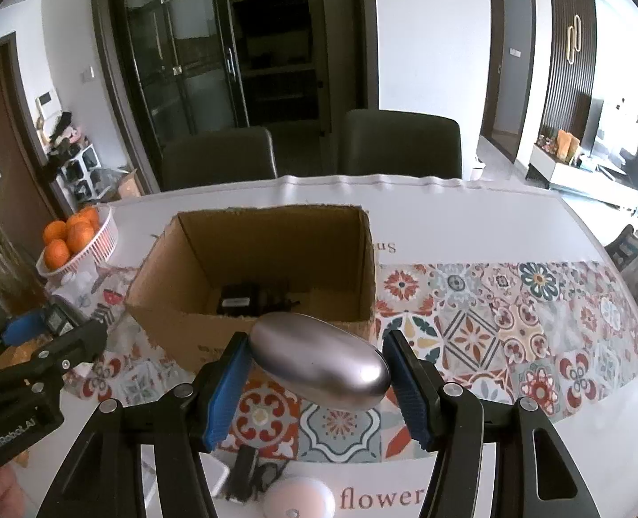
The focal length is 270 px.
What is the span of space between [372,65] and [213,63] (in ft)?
2.78

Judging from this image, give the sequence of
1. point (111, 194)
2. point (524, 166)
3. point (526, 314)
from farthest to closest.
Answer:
1. point (524, 166)
2. point (111, 194)
3. point (526, 314)

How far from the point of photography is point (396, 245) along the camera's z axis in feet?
1.49

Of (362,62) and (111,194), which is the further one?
(111,194)

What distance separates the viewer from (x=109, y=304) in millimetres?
351

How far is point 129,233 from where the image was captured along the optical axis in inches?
22.06

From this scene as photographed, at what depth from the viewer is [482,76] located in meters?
1.00

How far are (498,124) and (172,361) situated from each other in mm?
3925

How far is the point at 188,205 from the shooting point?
24.17 inches

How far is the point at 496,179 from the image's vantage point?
2071mm

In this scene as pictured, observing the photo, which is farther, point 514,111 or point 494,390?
point 514,111

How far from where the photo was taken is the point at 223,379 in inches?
3.05

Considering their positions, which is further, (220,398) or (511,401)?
(511,401)

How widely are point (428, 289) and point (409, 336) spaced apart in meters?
0.09

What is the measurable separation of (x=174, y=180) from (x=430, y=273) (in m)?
0.72

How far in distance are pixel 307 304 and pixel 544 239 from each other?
0.52 m

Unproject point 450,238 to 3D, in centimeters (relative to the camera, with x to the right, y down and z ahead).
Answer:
(23.9, -3.8, 46.0)

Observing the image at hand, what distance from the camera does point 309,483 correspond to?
196mm

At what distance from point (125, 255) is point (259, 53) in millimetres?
1880

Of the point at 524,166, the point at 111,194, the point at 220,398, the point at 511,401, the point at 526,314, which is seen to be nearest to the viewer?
the point at 220,398

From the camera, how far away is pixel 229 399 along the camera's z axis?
0.08 m

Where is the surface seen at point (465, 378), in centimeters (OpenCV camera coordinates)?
(18.2, 14.7, 28.1)

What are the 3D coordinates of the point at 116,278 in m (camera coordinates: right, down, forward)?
(-0.345, 0.032, 0.375)
